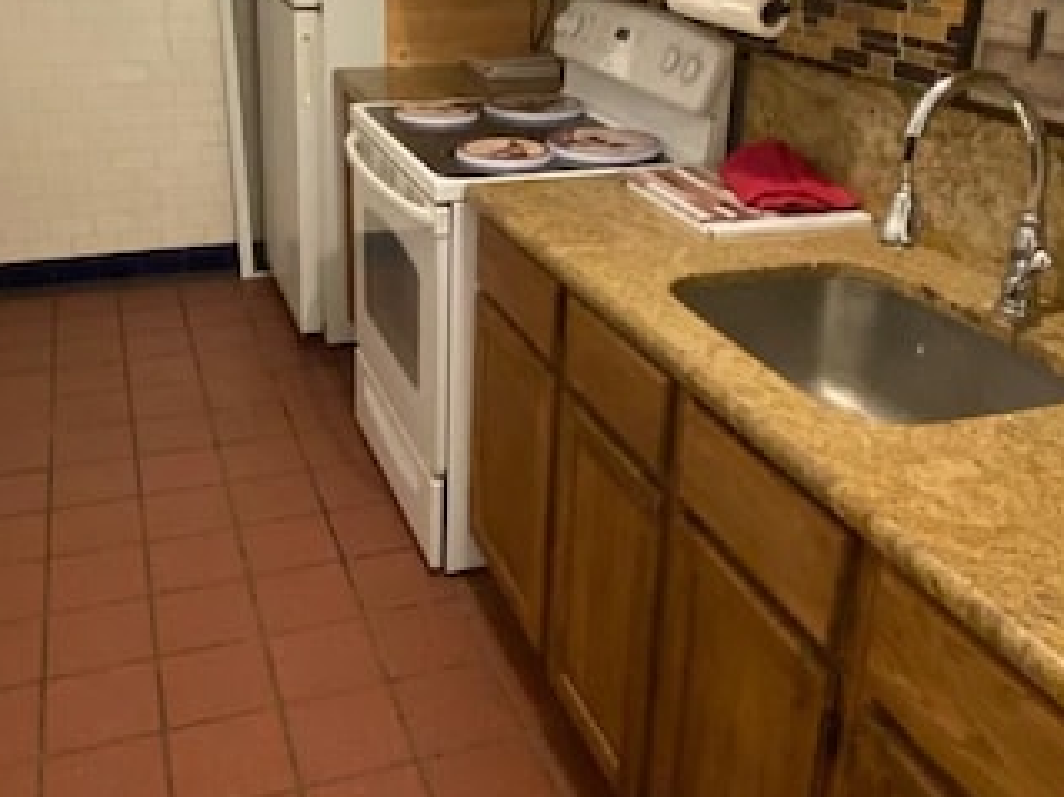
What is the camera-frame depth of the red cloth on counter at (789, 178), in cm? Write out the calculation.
Edge pixels: (740, 144), (849, 214)
Real size parallel to the image plane ~ 22.9 cm
Size in the image = sqrt((849 - 740)**2 + (214 - 144)**2) = 130 px
Focal length ~ 1140 px
Distance from the camera = focal length * real size / size in the image = 1140 * 22.9 / 130 = 200.8 cm
